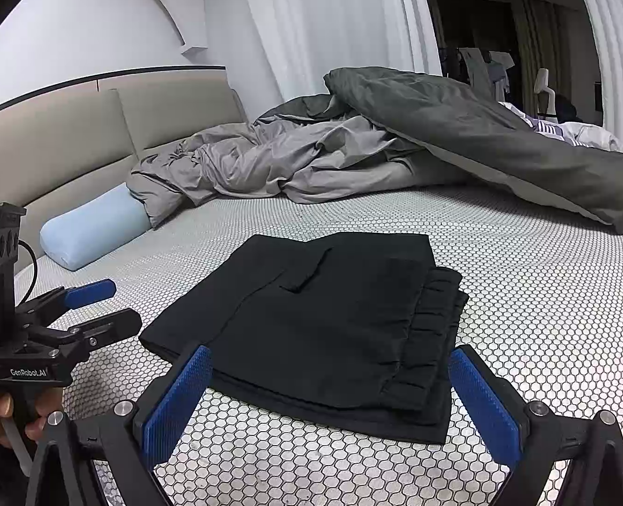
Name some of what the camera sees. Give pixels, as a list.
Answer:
- gathered waistband [429,324]

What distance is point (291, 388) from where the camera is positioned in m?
0.21

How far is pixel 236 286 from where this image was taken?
0.34 meters

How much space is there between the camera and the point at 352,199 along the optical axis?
0.68m

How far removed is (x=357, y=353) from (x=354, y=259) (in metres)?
0.14

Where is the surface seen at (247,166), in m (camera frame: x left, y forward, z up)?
(0.191, 0.815, 0.258)

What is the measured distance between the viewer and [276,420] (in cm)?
20.4

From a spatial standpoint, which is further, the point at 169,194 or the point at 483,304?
the point at 169,194

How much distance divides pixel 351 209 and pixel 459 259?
302 mm

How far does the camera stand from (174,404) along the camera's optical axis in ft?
0.24

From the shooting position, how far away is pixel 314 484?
0.15 m

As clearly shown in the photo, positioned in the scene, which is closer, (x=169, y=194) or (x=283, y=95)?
(x=169, y=194)

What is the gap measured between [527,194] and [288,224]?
0.51m

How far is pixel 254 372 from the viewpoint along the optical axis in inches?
8.90

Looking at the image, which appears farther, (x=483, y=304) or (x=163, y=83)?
(x=163, y=83)

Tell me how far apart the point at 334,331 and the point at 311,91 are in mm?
1789

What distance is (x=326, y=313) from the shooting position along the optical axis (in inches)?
10.49

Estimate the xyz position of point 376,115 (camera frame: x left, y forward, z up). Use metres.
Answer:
(-0.166, 0.674, 0.361)
